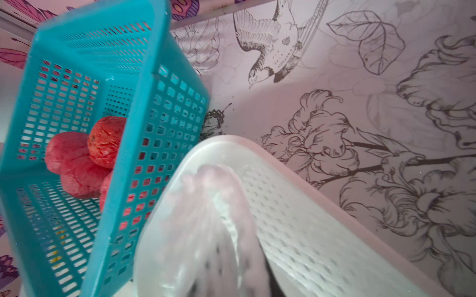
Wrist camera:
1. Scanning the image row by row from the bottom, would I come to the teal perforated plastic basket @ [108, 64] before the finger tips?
No.
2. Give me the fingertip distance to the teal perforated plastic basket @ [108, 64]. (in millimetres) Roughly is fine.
The gap between the jaw tips and the teal perforated plastic basket @ [108, 64] is about 335 millimetres.
